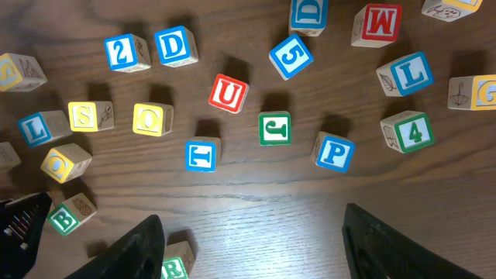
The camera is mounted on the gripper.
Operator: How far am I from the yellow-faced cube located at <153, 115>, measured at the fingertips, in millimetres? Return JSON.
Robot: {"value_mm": 187}
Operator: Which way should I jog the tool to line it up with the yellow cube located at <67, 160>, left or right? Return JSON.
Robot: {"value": "left"}
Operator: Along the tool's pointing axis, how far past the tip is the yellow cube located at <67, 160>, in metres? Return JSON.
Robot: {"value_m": 0.158}
